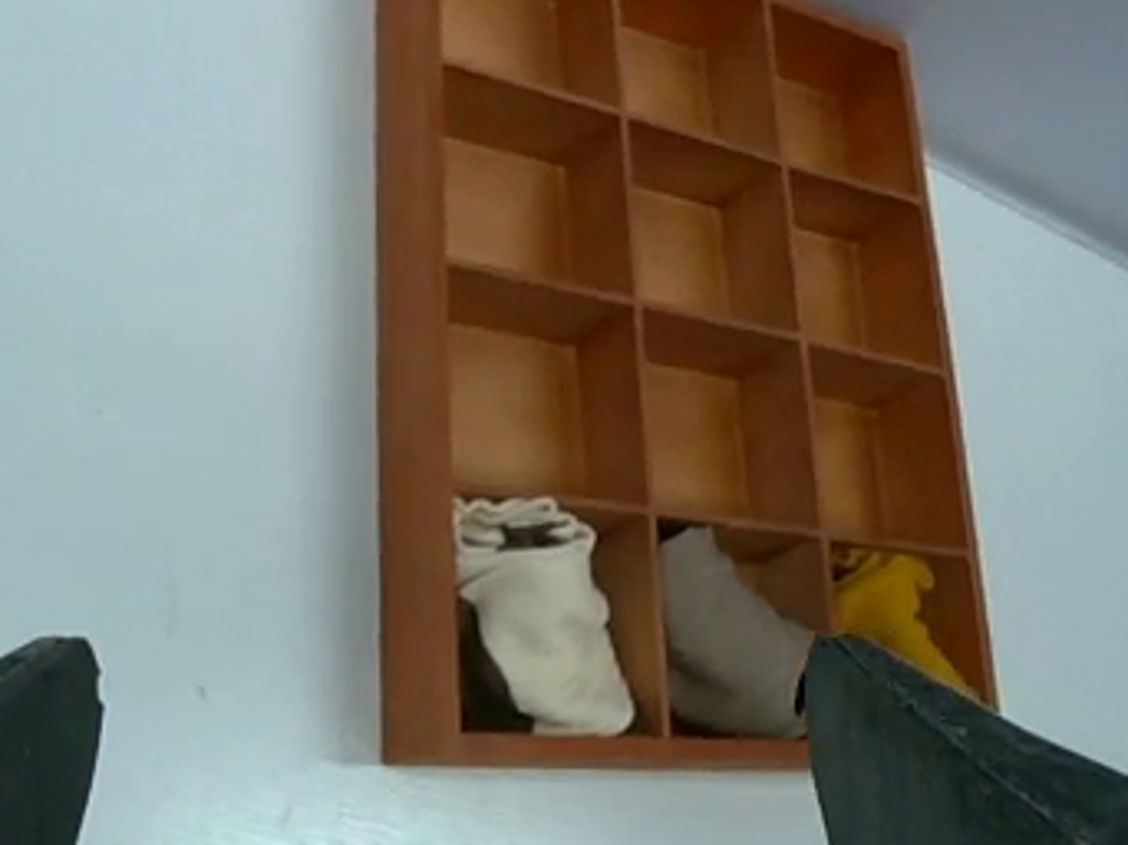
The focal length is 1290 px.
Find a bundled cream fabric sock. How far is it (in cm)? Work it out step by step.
Pixel: (526, 552)
Edge pixels: (511, 501), (568, 735)
Span in pixels = sqrt((568 - 511)^2 + (735 - 501)^2) = 241 px
Real span: about 8.0 cm
Depth = focal length * real span / span in pixels = 1290 * 8.0 / 241 = 42.8 cm
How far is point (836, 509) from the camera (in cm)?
58.0
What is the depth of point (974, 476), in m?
0.638
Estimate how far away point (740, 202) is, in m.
0.578
